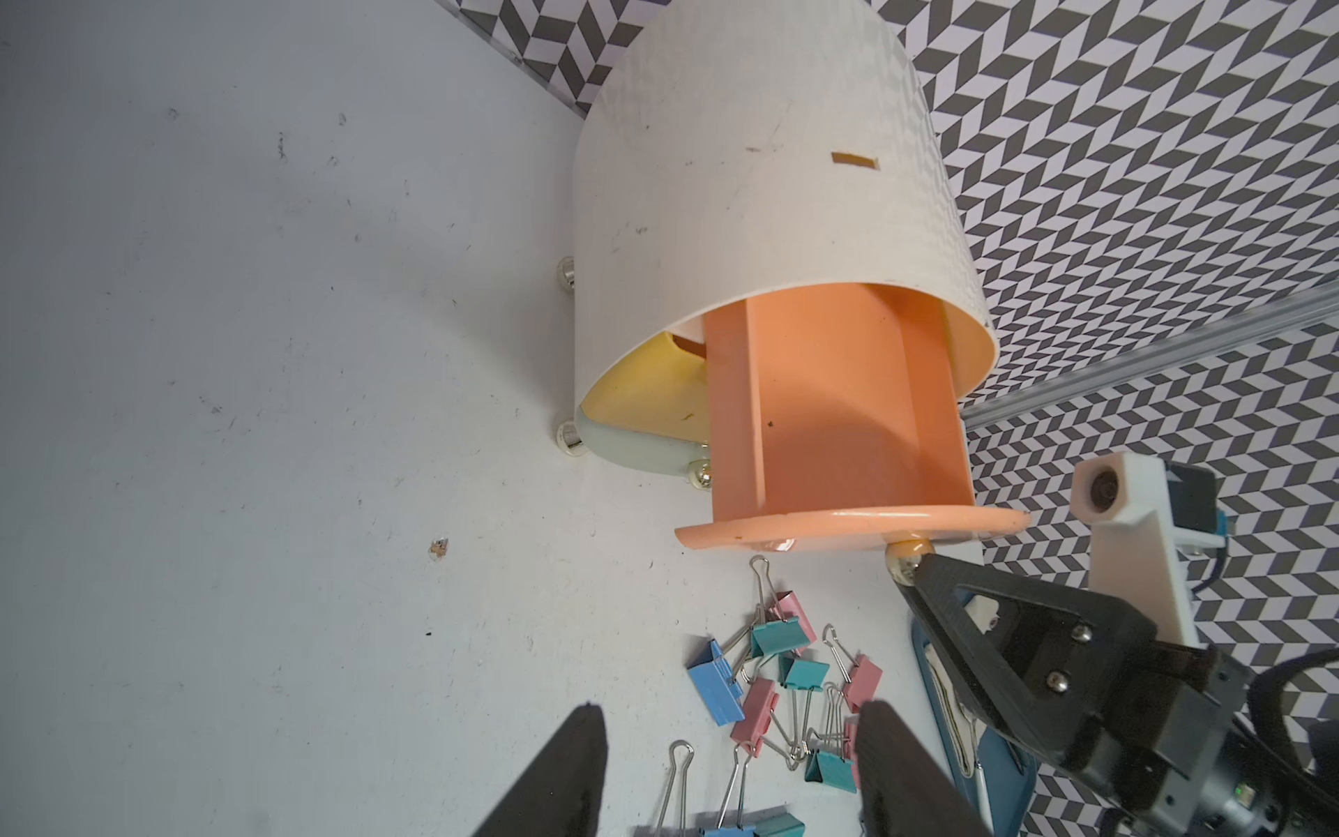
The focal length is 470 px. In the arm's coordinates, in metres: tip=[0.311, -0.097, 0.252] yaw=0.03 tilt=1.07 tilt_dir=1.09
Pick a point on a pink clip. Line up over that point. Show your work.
Pink clip: at (760, 704)
Spot straight below the gripper: (426, 679)
Error right in the picture ≈ 0.249 m
Error up in the picture ≈ -0.022 m
Picture right, in the arm's axes = (cos(yaw), sin(yaw)) = (cos(0.03), sin(0.03)) = (1.000, 0.030)
Picture up, in the arm's axes = (-sin(yaw), cos(yaw)) = (-0.030, 1.000)
Move = error right × picture right + error up × picture up = 0.249 × (1.000, 0.030) + (-0.022) × (-0.030, 1.000) = (0.250, -0.015) m
Target = tip + move = (0.311, -0.097) + (0.250, -0.015) = (0.561, -0.112) m
Length of the move = √(0.250² + (-0.015)²) = 0.250 m
Lined up already (within 0.02 m)? 0.250 ≥ 0.02, so no
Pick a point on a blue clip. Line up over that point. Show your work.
Blue clip: at (713, 678)
Spot straight below the gripper: (426, 679)
Error right in the picture ≈ 0.193 m
Error up in the picture ≈ -0.003 m
Picture right, in the arm's axes = (cos(yaw), sin(yaw)) = (cos(0.03), sin(0.03)) = (1.000, 0.030)
Picture up, in the arm's axes = (-sin(yaw), cos(yaw)) = (-0.030, 1.000)
Move = error right × picture right + error up × picture up = 0.193 × (1.000, 0.030) + (-0.003) × (-0.030, 1.000) = (0.193, 0.003) m
Target = tip + move = (0.311, -0.097) + (0.193, 0.003) = (0.504, -0.094) m
Length of the move = √(0.193² + 0.003²) = 0.193 m
Lined up already (within 0.02 m)? 0.193 ≥ 0.02, so no
